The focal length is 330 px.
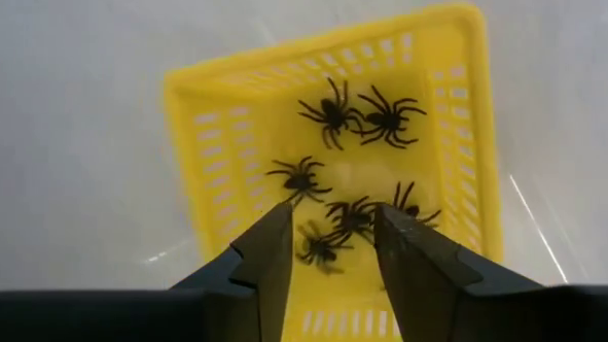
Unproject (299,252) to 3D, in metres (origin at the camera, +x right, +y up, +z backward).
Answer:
(-0.002, -0.045, -0.187)

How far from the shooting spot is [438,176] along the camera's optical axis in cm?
15.4

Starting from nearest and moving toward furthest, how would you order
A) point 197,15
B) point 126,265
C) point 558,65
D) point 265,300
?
point 265,300
point 558,65
point 197,15
point 126,265

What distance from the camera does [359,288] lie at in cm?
18.4

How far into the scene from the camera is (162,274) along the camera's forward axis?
22.3 cm

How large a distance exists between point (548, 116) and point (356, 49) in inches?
3.73

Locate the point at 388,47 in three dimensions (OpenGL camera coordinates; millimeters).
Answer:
(30, 43, -116)

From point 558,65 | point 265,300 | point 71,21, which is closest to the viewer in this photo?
point 265,300

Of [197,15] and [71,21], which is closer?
[197,15]

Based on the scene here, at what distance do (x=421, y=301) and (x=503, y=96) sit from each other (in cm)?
11.2

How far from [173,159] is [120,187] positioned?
4.7 cm

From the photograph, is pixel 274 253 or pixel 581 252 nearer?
pixel 274 253

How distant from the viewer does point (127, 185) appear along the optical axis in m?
0.21

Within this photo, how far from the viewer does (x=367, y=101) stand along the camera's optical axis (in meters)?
0.15

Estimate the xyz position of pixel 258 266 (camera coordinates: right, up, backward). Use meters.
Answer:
(-0.009, -0.019, -0.067)

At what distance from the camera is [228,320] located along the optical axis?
4.2cm

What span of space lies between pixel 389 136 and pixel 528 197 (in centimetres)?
7.0

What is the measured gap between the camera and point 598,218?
0.15 m

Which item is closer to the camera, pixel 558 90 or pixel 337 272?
pixel 558 90

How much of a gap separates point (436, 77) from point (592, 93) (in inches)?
2.64

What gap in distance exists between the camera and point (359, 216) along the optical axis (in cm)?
17.3

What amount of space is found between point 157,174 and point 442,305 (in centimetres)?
18.2

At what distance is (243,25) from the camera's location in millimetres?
167
